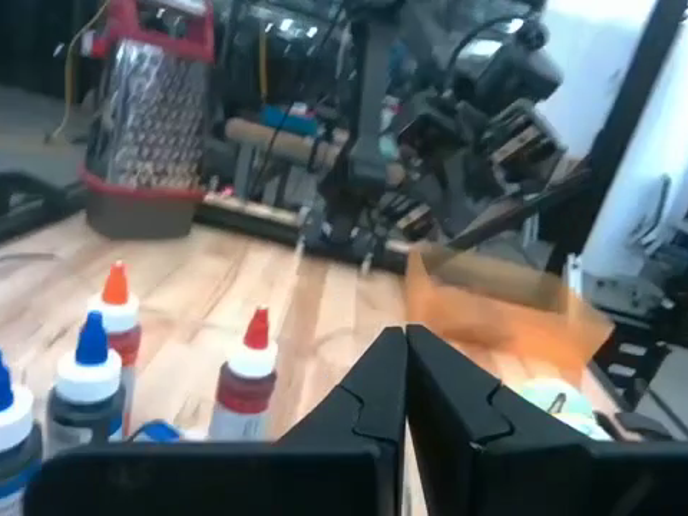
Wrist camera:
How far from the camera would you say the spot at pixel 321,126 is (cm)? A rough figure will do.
~220 cm

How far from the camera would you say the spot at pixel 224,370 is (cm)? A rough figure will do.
~29 cm

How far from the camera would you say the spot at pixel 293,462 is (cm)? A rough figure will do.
~3 cm

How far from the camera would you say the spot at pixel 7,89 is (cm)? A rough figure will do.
~474 cm

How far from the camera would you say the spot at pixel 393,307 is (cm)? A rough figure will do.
~65 cm

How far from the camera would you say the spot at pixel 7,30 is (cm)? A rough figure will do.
~456 cm

